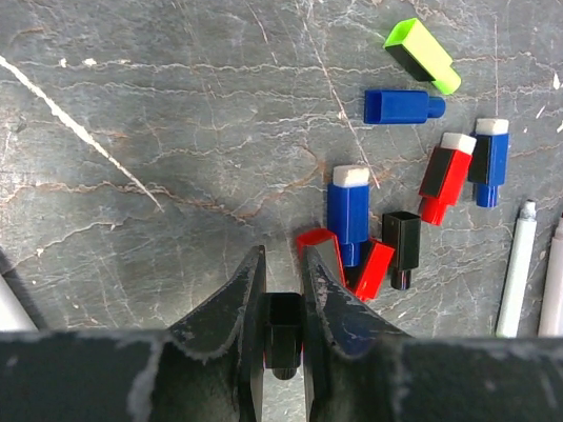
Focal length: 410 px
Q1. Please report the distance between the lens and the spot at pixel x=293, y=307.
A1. The spot at pixel x=293, y=307 is at a depth of 12.8 centimeters.

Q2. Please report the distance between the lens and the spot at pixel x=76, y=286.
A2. The spot at pixel x=76, y=286 is at a depth of 13.6 centimeters.

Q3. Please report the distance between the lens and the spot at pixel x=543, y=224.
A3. The spot at pixel x=543, y=224 is at a depth of 22.4 centimeters.

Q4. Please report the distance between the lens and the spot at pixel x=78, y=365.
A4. The spot at pixel x=78, y=365 is at a depth of 3.3 centimeters.

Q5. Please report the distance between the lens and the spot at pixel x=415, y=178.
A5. The spot at pixel x=415, y=178 is at a depth of 18.1 centimeters.

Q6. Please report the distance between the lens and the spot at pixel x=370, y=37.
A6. The spot at pixel x=370, y=37 is at a depth of 15.6 centimeters.

